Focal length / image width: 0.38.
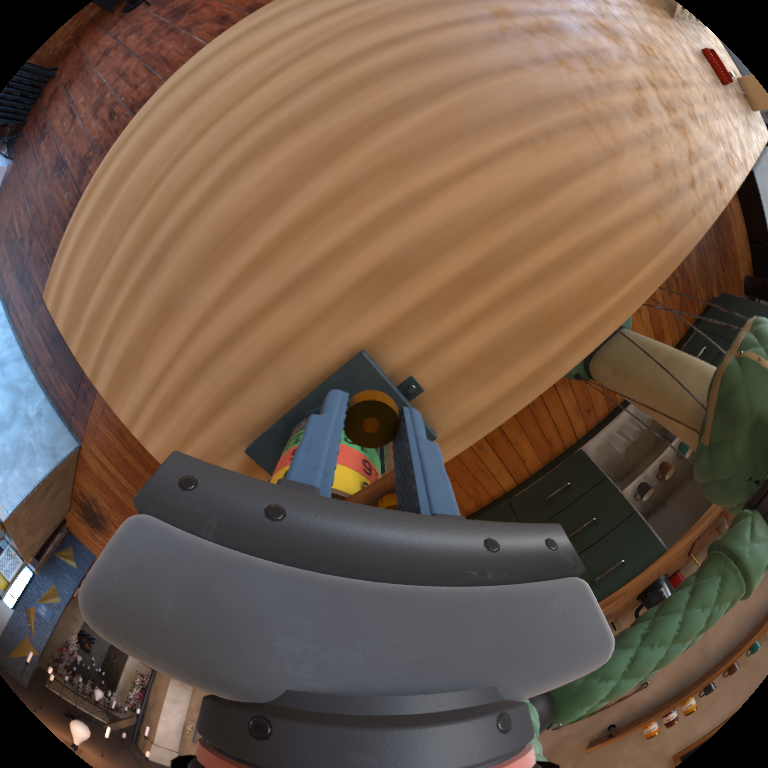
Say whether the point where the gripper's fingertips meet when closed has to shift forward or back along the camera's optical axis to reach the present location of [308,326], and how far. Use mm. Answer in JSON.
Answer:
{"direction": "forward", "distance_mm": 149}

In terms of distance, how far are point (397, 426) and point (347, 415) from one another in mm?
25

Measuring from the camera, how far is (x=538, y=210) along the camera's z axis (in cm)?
25.3

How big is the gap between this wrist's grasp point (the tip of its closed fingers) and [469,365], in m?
0.204

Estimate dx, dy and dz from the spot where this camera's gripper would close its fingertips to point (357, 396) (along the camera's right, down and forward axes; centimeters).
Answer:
(-0.6, -1.0, -1.0)

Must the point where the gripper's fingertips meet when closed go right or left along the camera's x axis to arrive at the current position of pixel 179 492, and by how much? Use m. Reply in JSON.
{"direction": "left", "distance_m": 0.036}

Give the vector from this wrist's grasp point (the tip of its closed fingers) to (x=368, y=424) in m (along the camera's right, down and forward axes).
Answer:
(-0.001, 0.005, -0.002)

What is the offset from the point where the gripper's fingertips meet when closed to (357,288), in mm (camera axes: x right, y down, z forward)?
(-20, -115, 135)

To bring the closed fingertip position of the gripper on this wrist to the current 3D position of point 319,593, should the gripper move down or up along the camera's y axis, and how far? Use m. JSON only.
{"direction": "down", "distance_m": 0.018}

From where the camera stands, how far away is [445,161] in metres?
0.235

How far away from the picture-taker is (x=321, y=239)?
26.6 centimetres

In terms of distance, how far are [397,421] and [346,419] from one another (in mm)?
25

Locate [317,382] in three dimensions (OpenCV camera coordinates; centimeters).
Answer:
(-7.6, -0.2, 32.5)

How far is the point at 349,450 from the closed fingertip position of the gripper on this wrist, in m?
0.117

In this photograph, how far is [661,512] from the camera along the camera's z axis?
1.046 meters

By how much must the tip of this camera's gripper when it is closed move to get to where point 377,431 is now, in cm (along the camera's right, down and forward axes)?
(0.4, 0.7, -0.9)

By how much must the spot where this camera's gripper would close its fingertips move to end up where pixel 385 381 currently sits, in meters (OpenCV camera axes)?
(0.008, -0.019, 0.160)

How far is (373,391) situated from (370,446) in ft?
0.093

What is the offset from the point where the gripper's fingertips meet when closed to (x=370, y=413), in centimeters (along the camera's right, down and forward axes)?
(0.0, -0.2, -1.3)

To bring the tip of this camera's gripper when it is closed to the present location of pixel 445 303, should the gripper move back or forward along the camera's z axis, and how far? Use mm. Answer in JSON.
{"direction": "forward", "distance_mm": 143}
